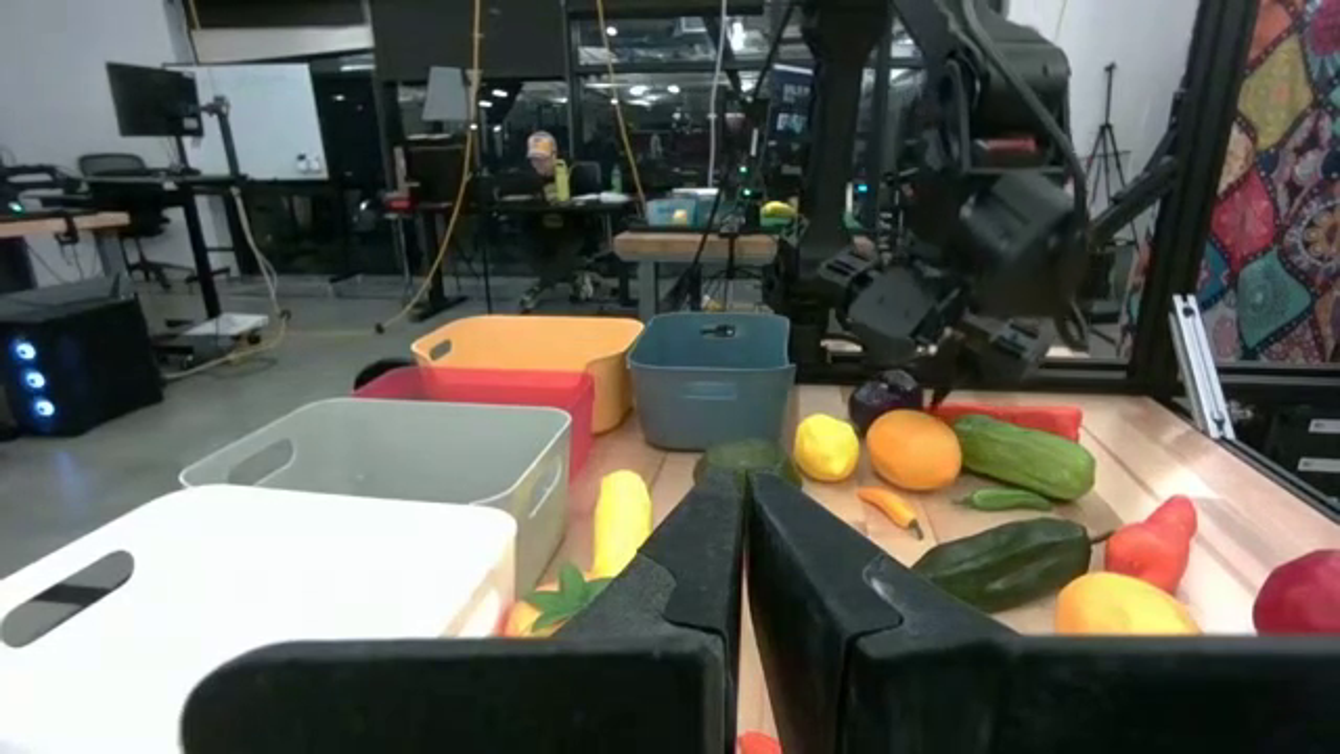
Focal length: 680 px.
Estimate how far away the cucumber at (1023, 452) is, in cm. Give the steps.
Physical size ≈ 4.4 cm
Edges: (1013, 485), (1032, 429)
Apparent size = √((1032 − 1013)² + (485 − 429)²) = 59 px
Distance from the camera = focal length × physical size ÷ apparent size = 680 × 4.4 ÷ 59 = 50.7 cm
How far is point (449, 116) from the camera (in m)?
4.045
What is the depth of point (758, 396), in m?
0.557
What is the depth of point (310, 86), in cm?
402.8
